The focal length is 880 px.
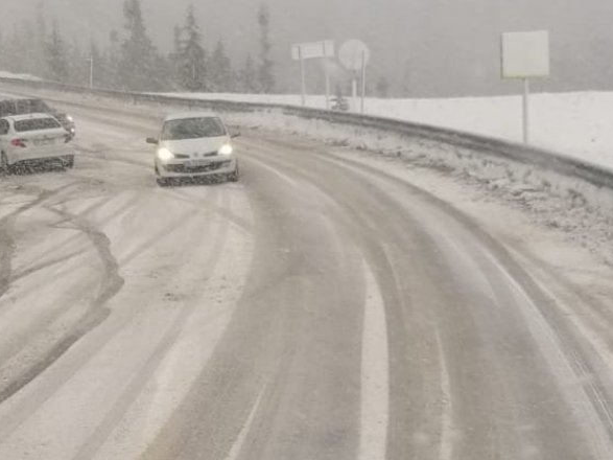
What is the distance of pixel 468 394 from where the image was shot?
715 cm

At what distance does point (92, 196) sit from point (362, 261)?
27.9ft

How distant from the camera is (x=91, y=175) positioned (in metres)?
21.8

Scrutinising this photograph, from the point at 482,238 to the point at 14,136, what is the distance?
13580mm

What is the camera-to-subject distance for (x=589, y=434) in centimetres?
635

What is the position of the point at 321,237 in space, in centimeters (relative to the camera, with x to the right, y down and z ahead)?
(22, 12, 1349)

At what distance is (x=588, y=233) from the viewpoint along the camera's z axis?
1321 cm

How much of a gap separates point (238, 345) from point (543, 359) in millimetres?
2818

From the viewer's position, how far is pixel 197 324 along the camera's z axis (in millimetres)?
9153

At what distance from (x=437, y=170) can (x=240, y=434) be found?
48.4ft

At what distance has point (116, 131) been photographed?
3249 centimetres

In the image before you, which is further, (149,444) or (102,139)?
(102,139)

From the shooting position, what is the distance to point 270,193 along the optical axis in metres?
18.0

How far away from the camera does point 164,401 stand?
7.04 metres

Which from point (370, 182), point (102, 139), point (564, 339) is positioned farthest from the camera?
point (102, 139)

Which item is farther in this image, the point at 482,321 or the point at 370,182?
the point at 370,182

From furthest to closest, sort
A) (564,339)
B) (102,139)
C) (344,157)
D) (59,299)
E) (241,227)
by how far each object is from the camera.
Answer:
(102,139)
(344,157)
(241,227)
(59,299)
(564,339)

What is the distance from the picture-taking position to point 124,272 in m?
11.6

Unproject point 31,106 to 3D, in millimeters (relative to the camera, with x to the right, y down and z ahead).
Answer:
(-8327, -3755, 26271)

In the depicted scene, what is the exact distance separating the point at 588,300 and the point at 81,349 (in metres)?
5.47

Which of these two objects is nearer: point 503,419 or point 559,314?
point 503,419

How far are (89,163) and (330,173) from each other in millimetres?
7413

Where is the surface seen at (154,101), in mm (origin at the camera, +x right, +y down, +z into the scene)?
(-7349, -6169, 42020)
